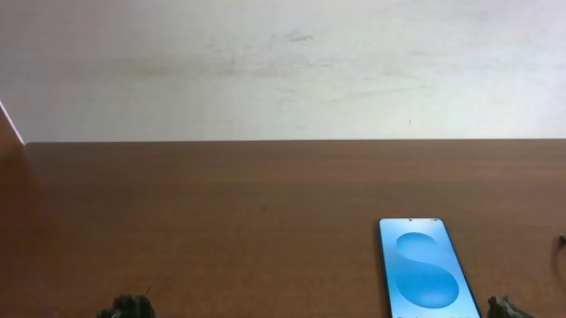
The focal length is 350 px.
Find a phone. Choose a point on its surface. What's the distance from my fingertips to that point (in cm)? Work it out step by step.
Where the fingertips would meet: at (323, 317), depth ~ 9.5 cm
Phone: at (435, 312), depth ~ 29.5 cm
Ahead = object depth - fingertip depth = 29.5 - 9.5 = 20.0 cm
Right of the fingertips ~ 9.3 cm
Down from the fingertips ~ 6.6 cm
Straight-line distance = sqrt(ahead**2 + right**2 + down**2) = sqrt(20.0**2 + 9.3**2 + 6.6**2) = 23.0 cm
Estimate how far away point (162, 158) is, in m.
0.572
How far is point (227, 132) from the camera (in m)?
0.621
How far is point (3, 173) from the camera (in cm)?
53.7
